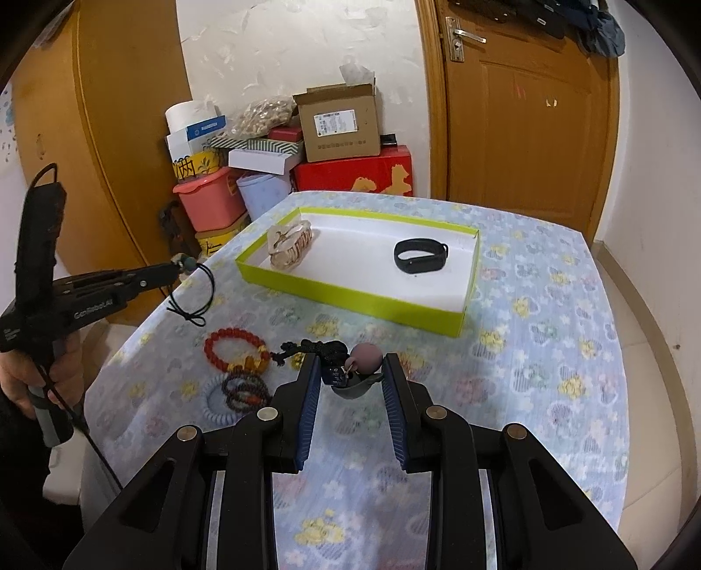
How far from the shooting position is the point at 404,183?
0.842 m

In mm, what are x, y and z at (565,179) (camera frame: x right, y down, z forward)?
(926, -488, 791)

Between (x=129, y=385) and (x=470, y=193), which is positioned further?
(x=470, y=193)

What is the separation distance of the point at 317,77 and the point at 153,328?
0.952m

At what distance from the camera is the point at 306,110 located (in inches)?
27.52

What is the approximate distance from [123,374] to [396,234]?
1.365 ft

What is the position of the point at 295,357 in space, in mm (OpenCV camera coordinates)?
(-49, 58, 240)

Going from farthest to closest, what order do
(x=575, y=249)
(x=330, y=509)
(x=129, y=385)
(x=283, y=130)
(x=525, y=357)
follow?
(x=283, y=130), (x=575, y=249), (x=129, y=385), (x=525, y=357), (x=330, y=509)

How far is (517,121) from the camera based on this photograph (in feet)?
2.277

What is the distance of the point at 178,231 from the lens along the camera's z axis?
0.825 m

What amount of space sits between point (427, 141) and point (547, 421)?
98.5 centimetres

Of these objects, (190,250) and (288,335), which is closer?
(288,335)

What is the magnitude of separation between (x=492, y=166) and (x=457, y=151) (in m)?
0.155

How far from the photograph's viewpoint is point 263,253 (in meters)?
0.369

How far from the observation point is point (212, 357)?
0.249 meters

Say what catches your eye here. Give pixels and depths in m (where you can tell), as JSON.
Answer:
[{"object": "red bead bracelet", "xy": [235, 349]}, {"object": "black wristband", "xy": [421, 254]}, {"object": "tray", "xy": [351, 294], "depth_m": 0.258}, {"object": "pink ball", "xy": [366, 358], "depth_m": 0.120}]

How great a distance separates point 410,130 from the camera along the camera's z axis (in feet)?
2.768

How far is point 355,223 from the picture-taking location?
38.6 centimetres
